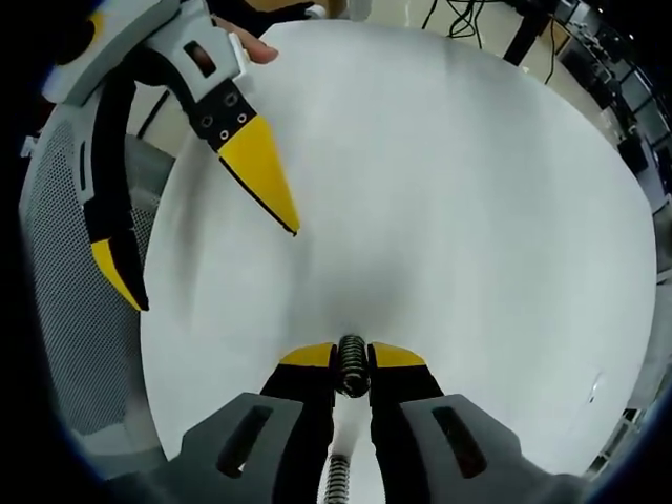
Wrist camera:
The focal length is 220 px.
The segment joining the point at column 501, row 116 and the curly metal spring located at column 351, row 370 has a length of 257 millimetres.
Between the point at column 318, row 159 and the point at column 393, row 276, the distance is 97 millimetres.
The point at column 457, row 264 lies at roughly 136 millimetres from the camera.
The curly metal spring located at column 351, row 370 lies at roughly 89 millimetres from the camera.
The range from the camera to the point at column 393, row 276 is 137 millimetres.
The depth of the point at column 342, row 433 is 119 millimetres.
The 3D distance between the point at column 424, row 144 and the point at column 376, row 248 comes to 91 millimetres.
Looking through the camera, the point at column 376, row 248 is about 140 millimetres away.
